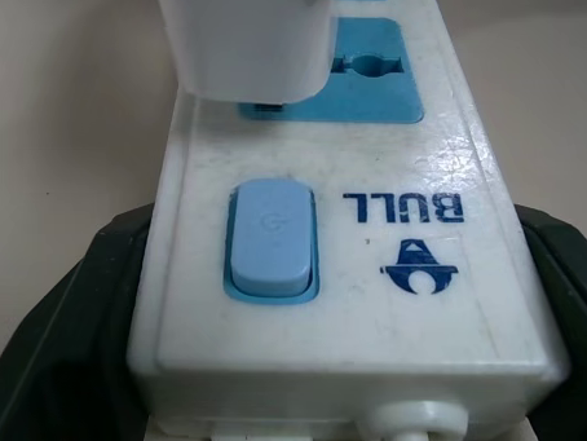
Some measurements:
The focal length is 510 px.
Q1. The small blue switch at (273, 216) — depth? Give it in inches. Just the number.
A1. 3.0

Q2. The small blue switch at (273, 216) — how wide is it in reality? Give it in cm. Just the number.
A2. 1.2

